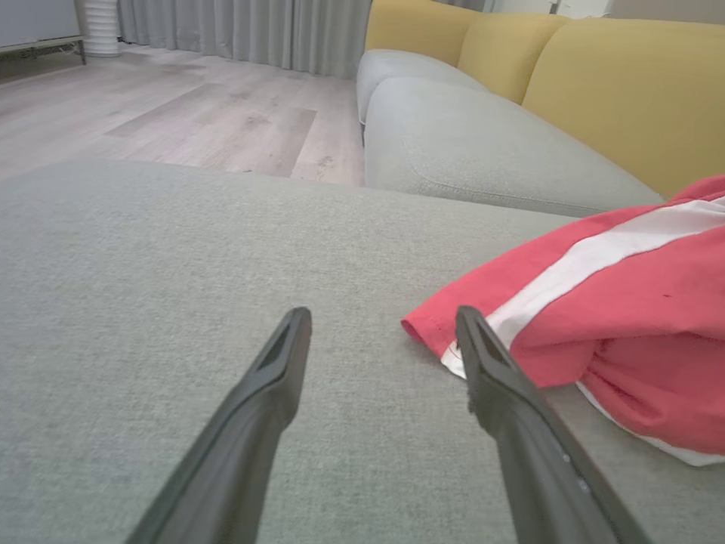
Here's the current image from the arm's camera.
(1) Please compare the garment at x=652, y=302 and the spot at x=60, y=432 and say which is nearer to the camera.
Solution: spot at x=60, y=432
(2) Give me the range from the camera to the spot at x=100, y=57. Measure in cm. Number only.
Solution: 256.3
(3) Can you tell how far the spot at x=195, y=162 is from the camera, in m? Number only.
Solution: 1.339
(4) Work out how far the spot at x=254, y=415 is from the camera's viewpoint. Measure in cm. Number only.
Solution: 7.1
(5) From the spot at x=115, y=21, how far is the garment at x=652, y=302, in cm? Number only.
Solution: 350.5
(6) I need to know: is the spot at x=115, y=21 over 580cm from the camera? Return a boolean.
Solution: false
